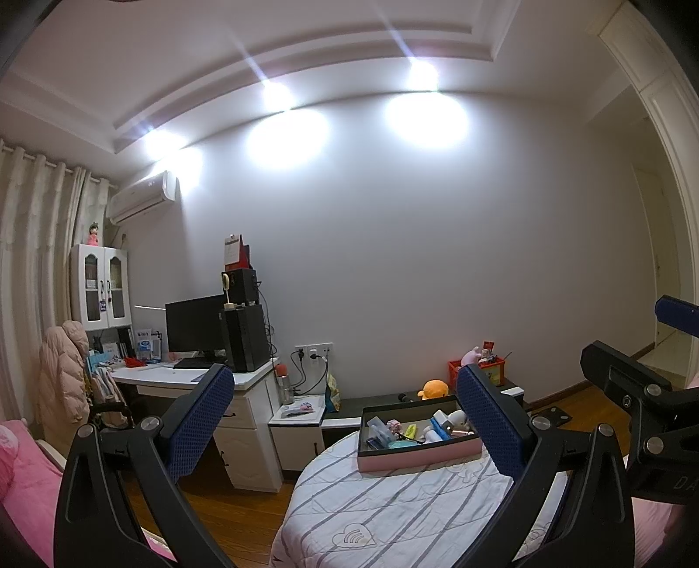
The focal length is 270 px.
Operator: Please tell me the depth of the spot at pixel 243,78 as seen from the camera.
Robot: approx. 1.334m
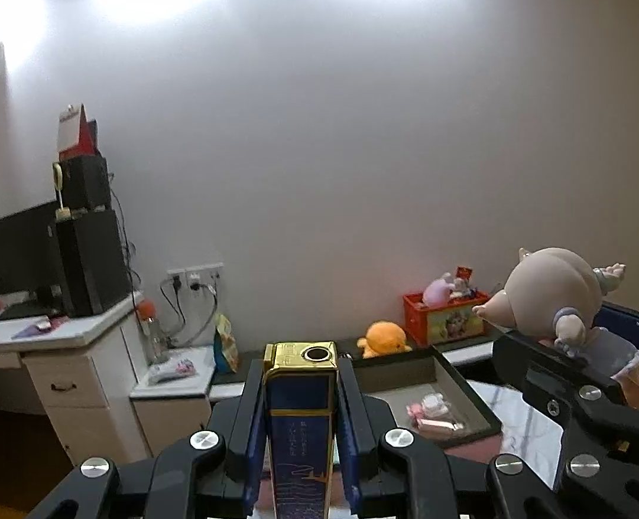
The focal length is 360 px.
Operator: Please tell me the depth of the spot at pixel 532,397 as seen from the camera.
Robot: approx. 0.093m
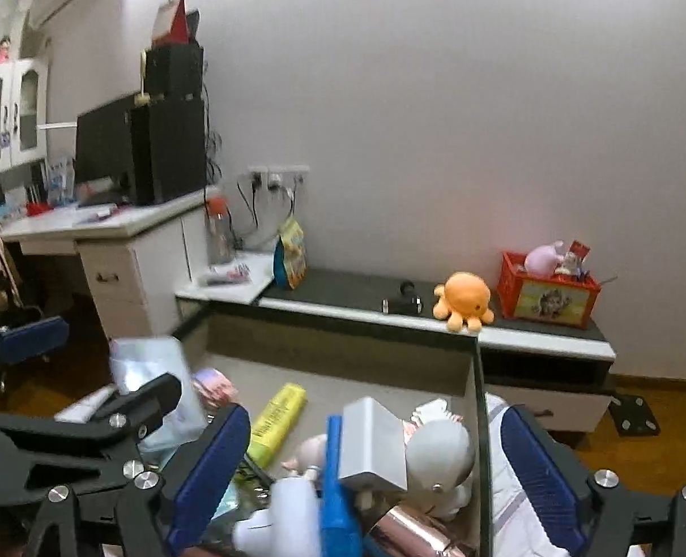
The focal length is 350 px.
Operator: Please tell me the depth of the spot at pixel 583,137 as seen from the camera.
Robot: approx. 0.935m
